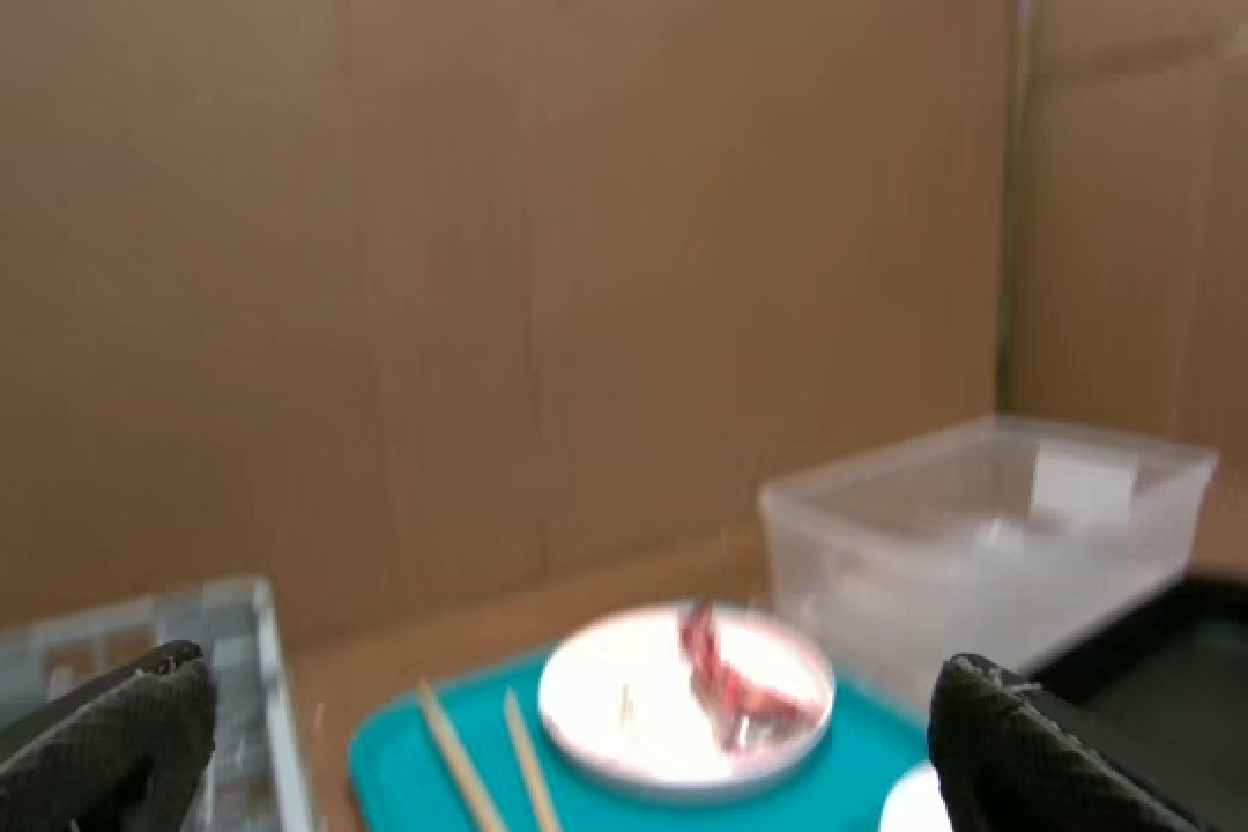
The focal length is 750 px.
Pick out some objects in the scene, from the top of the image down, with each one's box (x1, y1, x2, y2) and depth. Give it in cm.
- clear plastic container: [760, 416, 1218, 707]; 71.0 cm
- red and white cloth: [679, 601, 818, 746]; 47.7 cm
- white plate: [538, 603, 834, 802]; 49.9 cm
- teal placemat: [351, 654, 927, 832]; 44.7 cm
- wooden chopstick: [418, 682, 506, 832]; 46.7 cm
- wooden chopstick: [504, 689, 562, 832]; 43.0 cm

